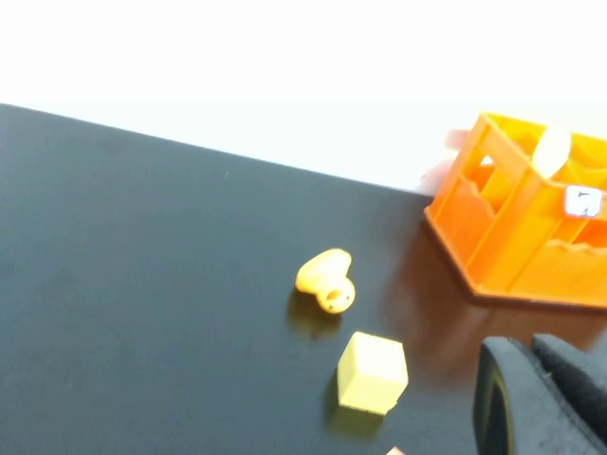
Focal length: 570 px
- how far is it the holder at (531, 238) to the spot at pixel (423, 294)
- 10.9 cm
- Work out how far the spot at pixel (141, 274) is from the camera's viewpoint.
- 45.0 cm
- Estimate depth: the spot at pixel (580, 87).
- 62.3 cm
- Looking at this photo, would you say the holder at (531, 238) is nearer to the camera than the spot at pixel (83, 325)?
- no
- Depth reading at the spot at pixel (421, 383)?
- 44.8 cm
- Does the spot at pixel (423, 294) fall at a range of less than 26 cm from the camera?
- no
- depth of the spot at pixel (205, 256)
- 49.1 cm
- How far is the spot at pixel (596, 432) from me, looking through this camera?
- 8.6 cm
